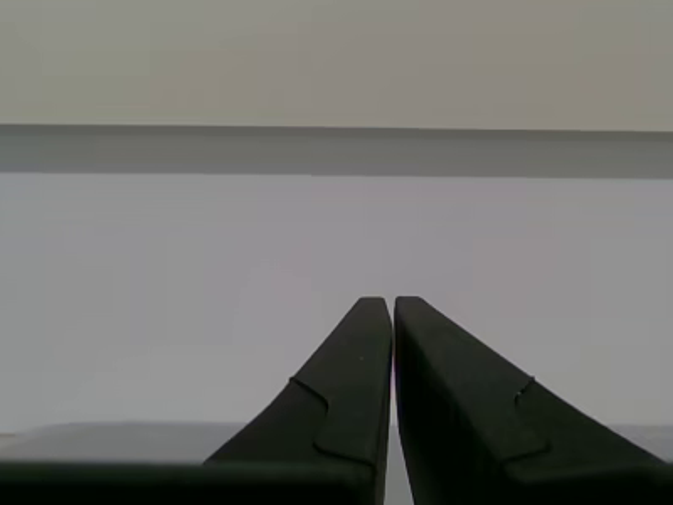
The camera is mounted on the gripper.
Is the spot at [620, 347] more distant from the camera than 990mm? No.
Taking depth into account, what's the distance between the spot at [643, 214] and the spot at [483, 160], in millimeters? 132mm.
Which sits in front relative to the camera, the spot at [280, 19] or the spot at [162, 187]? The spot at [280, 19].
Ranking the spot at [448, 229] and the spot at [603, 118] by distance from the camera, which comes out farther? The spot at [448, 229].
How much distance lies between the spot at [603, 118] and the spot at [620, 347], point to point, in millimeters? 210mm.
Guess how far the spot at [643, 214] is from the lens. Report lengths in millimeters. 503mm.
the depth at the spot at [483, 160], in millimeters? 484mm.
